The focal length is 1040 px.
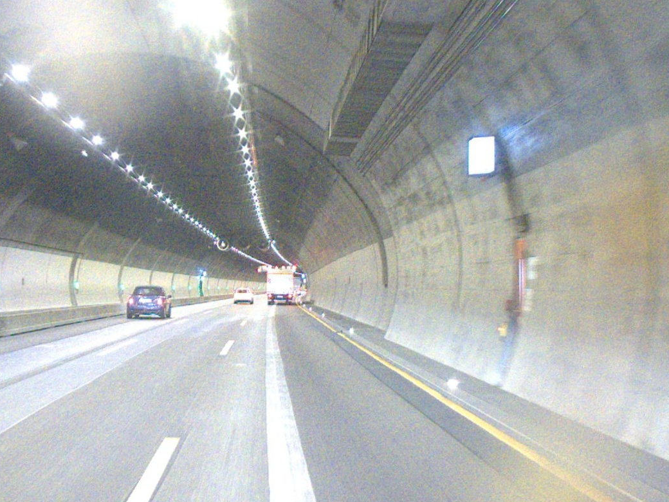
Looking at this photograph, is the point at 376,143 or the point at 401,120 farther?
the point at 376,143

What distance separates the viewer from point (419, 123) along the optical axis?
1973cm

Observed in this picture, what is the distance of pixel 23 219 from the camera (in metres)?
48.4

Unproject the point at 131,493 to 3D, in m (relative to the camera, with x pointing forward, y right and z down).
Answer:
(7.61, -1.50, 1.72)

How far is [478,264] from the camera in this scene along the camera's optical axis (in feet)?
61.4

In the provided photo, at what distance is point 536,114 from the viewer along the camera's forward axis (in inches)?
530

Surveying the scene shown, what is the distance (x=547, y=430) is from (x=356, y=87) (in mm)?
10176

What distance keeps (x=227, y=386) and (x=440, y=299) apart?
7806mm

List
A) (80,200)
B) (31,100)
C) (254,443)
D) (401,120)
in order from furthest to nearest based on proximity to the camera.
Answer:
(80,200), (31,100), (401,120), (254,443)

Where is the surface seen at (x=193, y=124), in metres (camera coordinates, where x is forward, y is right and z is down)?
(44.50, -6.07, -5.17)

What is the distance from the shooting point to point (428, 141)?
790 inches

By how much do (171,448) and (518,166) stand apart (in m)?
7.37

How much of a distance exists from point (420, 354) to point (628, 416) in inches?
494

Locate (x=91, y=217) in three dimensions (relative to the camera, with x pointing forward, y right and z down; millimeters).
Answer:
(62391, -14695, -1903)

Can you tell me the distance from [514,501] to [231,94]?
2904 centimetres

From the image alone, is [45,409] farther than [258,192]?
No

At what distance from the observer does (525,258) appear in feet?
50.6

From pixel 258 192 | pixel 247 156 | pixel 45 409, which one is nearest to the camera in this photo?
pixel 45 409

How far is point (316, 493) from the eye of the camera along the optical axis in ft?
25.6

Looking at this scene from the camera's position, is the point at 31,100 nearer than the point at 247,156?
Yes

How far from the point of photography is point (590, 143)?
11935 mm

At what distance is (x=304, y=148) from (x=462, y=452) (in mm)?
29581

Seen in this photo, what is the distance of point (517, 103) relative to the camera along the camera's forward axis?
13943mm
